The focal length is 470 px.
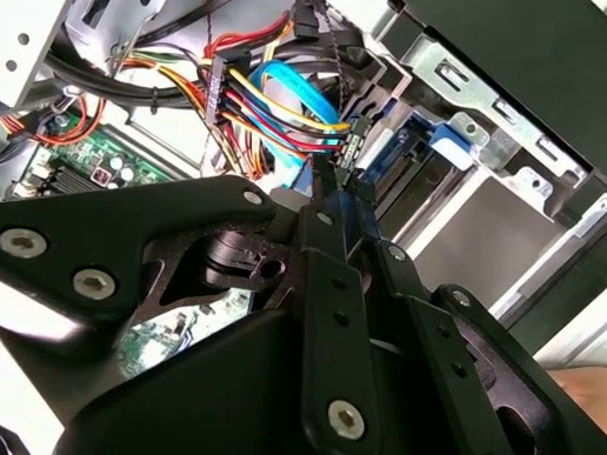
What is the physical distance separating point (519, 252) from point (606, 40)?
0.094 meters

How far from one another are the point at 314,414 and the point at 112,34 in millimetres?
249

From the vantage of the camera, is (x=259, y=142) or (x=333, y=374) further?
(x=259, y=142)

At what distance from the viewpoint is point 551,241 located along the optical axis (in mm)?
185

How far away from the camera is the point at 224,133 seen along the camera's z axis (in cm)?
24.7

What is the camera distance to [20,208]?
75 millimetres

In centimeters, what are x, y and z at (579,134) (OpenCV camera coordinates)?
(9.5, -3.2, 15.8)

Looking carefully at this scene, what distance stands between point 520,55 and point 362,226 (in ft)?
0.254

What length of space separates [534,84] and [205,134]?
0.736ft

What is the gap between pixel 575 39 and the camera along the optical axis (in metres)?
0.146

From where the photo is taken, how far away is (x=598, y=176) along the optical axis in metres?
0.169

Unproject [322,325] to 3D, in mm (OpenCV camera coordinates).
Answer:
(3, 17, 80)

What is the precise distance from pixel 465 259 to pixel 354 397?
210mm

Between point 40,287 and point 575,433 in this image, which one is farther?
point 575,433

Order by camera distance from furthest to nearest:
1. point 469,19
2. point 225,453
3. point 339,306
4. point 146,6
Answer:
point 146,6 → point 469,19 → point 339,306 → point 225,453

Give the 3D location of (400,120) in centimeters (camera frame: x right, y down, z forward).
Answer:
(3.9, -4.3, 18.7)

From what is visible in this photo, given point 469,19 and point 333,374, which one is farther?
point 469,19

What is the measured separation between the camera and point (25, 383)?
6.4 centimetres

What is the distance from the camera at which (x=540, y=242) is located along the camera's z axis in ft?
0.636

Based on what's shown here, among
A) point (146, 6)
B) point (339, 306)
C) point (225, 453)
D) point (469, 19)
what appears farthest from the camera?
point (146, 6)

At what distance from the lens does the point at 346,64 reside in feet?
0.836

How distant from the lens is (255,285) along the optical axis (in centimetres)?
11.3
